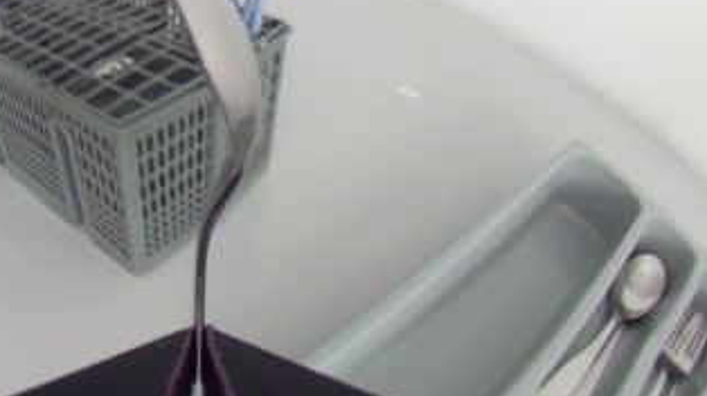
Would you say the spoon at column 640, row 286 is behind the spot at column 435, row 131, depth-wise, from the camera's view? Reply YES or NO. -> NO
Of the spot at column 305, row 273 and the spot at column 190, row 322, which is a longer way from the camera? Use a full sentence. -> Of the spot at column 305, row 273 and the spot at column 190, row 322, the one sitting further away is the spot at column 305, row 273.
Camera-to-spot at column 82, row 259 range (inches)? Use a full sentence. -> The spot at column 82, row 259 appears at a camera distance of 11.5 in.
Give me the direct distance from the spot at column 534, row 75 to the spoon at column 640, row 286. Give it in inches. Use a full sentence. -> Measured point to point, the spot at column 534, row 75 and the spoon at column 640, row 286 are 13.7 in apart.
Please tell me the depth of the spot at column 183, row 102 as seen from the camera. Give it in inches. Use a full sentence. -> Relative to the camera, the spot at column 183, row 102 sits at a depth of 9.4 in.
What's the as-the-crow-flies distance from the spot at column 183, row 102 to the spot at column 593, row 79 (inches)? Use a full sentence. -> Measured point to point, the spot at column 183, row 102 and the spot at column 593, row 79 are 23.6 in apart.
